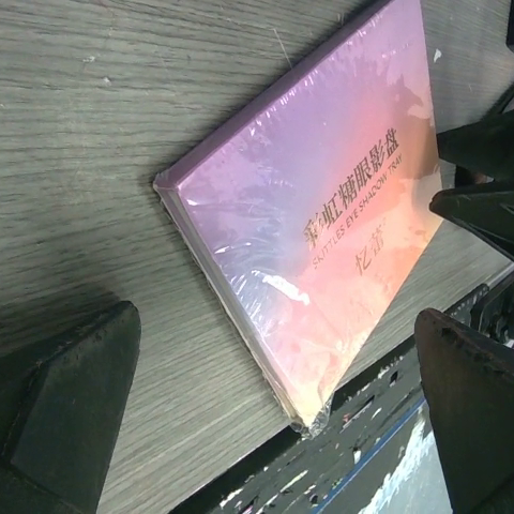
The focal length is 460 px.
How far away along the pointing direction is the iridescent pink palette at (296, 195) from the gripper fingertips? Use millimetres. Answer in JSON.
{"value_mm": 55}

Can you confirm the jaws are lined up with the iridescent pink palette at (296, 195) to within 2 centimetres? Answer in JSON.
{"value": true}

